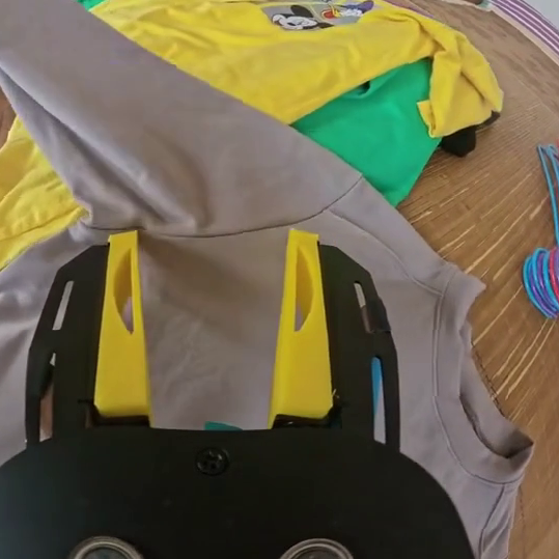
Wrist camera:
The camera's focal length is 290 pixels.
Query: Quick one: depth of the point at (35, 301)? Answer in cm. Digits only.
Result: 15.9
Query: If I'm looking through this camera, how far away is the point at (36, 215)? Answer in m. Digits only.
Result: 0.180
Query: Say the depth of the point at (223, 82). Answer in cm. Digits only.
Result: 23.6
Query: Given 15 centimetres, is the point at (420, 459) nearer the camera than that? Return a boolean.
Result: false
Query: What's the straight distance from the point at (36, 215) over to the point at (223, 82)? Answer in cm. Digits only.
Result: 21.7
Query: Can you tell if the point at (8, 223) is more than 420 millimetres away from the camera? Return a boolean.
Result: false
